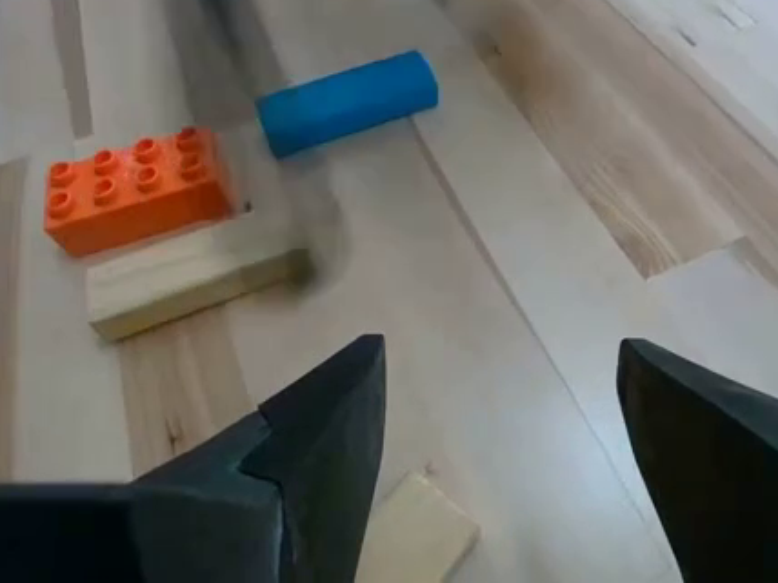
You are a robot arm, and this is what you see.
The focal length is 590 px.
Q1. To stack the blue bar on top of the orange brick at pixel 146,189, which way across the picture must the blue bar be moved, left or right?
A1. left

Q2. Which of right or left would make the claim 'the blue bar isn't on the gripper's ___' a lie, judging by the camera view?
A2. left

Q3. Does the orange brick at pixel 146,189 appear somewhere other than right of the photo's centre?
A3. yes

